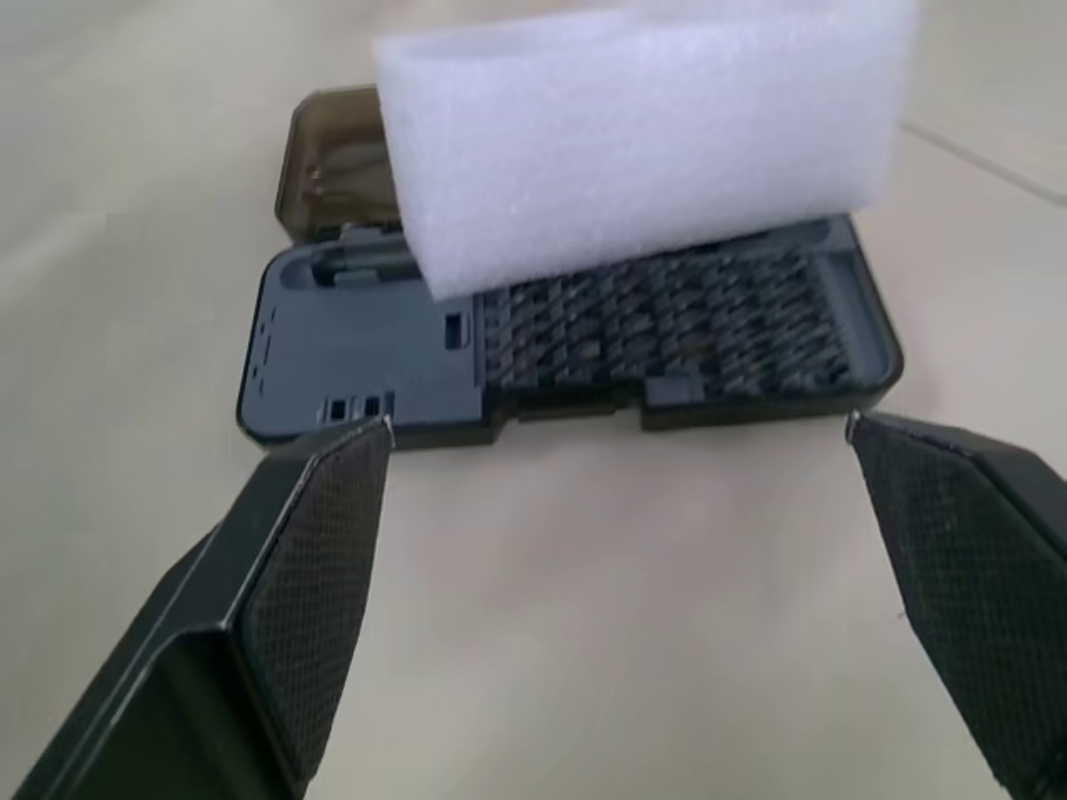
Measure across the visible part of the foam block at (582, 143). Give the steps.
Actual size ≈ 15.5 cm
Edges: (394, 171), (901, 98)
Apparent size = √((901 - 394)² + (171 - 98)²) = 512 px
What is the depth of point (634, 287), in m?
0.22
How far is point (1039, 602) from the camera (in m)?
0.06
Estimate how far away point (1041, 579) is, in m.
0.06
